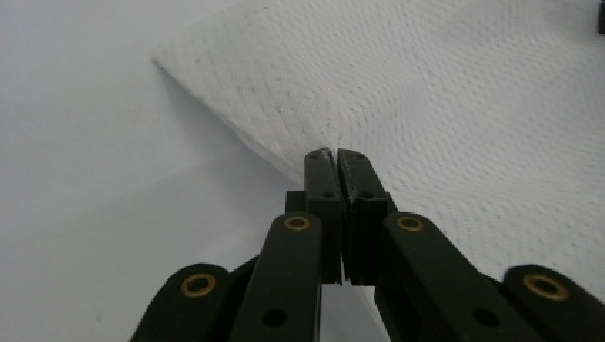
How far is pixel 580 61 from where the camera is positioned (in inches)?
8.56

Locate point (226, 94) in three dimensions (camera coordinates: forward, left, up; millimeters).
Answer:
(141, 35, 35)

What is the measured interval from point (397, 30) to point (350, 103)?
2.70 inches

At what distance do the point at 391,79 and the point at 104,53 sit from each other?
0.491 feet

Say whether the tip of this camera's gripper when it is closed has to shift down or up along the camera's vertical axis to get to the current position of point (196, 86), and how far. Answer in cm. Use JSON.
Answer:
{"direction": "up", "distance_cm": 4.1}

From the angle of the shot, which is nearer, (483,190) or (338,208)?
(338,208)

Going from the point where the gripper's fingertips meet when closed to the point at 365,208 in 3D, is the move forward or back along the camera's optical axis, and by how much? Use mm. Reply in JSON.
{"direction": "back", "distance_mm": 30}

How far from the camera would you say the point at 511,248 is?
0.154 metres

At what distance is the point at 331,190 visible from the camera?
8.7 centimetres

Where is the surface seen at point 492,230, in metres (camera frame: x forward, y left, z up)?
(0.157, -0.097, -0.030)

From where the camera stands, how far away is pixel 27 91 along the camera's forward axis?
134 mm

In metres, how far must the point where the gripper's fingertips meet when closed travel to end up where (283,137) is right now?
0.035

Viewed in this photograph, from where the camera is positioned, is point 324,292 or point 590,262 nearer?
point 324,292

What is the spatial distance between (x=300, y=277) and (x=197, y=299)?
0.019 meters

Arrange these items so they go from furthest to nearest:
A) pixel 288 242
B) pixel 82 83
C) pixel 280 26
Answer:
pixel 280 26
pixel 82 83
pixel 288 242

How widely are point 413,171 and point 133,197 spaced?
13.4cm

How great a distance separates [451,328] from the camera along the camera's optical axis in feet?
0.160

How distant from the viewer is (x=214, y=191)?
134 mm

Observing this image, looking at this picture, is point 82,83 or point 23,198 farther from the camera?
point 82,83

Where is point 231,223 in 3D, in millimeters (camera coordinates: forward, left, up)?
(131, 30, -22)

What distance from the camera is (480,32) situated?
20.6 centimetres

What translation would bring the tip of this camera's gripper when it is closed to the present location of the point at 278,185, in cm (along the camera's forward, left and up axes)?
(2.2, 2.0, -0.4)

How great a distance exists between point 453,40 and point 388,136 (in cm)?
9.1

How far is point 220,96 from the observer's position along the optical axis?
5.53 inches

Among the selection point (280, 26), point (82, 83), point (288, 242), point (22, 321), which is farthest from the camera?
point (280, 26)

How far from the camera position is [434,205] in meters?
0.157

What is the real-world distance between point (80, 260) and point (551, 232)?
22.1 cm
